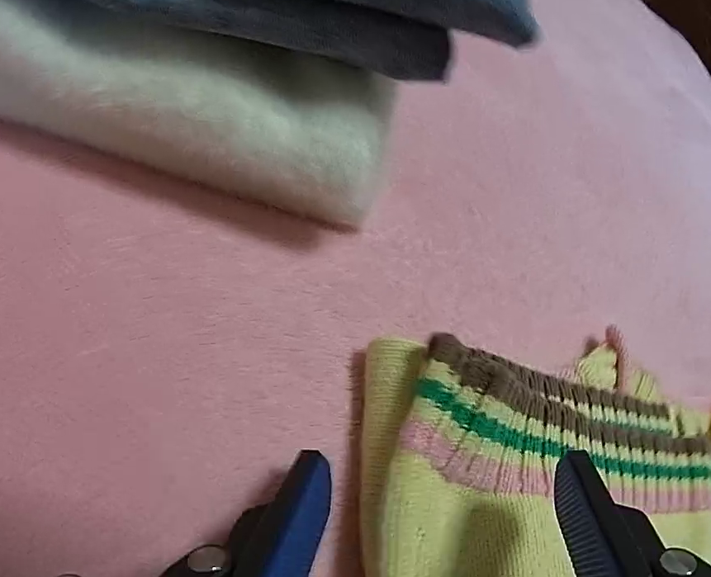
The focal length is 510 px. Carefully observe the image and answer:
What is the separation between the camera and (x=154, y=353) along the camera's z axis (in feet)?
0.440

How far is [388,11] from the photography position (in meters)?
0.125

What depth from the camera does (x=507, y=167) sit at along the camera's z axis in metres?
0.262

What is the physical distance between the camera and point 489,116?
28.1 centimetres

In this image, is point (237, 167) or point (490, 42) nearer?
point (237, 167)

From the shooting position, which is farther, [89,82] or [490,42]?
[490,42]

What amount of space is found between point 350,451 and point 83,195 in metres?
0.117

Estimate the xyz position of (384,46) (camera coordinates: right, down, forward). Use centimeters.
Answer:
(0.6, -6.9, 13.4)

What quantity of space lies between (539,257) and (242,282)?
0.148m

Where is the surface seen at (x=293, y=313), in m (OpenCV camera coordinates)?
(-0.020, 0.008, 0.160)

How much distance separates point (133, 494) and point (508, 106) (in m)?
0.292

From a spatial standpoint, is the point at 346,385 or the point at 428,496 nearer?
the point at 428,496

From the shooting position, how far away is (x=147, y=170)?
0.160 m

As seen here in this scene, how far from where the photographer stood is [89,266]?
5.41 inches

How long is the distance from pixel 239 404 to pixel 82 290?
5.7 centimetres

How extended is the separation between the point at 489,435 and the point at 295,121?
110 millimetres

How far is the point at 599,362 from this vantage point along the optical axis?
0.656 feet

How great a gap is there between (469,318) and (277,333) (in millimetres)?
79

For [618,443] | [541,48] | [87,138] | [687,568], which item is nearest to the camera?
[687,568]

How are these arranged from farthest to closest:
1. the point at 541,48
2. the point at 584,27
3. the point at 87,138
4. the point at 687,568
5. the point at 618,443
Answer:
1. the point at 584,27
2. the point at 541,48
3. the point at 618,443
4. the point at 87,138
5. the point at 687,568

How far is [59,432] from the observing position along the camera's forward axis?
11.2cm

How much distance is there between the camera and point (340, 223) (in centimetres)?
17.8

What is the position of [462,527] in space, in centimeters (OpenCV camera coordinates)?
(2.8, 6.5, 12.6)
